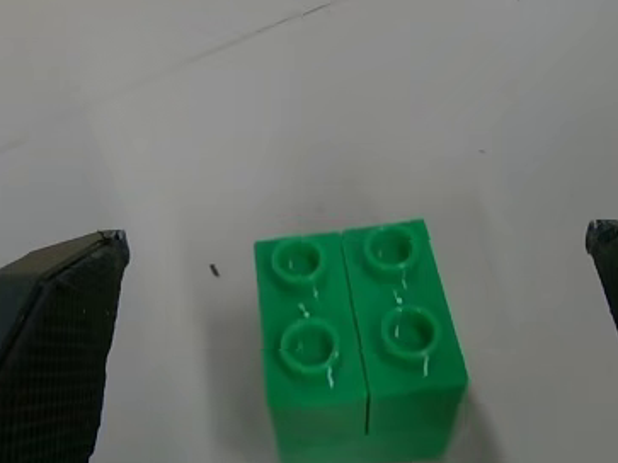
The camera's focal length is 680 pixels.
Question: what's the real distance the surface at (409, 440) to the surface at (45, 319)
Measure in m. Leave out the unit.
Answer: 0.07

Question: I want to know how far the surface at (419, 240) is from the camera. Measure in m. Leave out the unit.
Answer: 0.12

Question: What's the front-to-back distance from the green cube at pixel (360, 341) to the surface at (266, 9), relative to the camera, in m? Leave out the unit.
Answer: 0.11

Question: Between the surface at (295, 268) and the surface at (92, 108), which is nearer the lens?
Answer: surface at (295, 268)

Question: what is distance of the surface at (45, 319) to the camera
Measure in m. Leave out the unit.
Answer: 0.07

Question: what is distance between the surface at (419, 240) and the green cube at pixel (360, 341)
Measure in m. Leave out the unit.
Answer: 0.02

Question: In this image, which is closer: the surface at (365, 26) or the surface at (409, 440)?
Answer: surface at (409, 440)

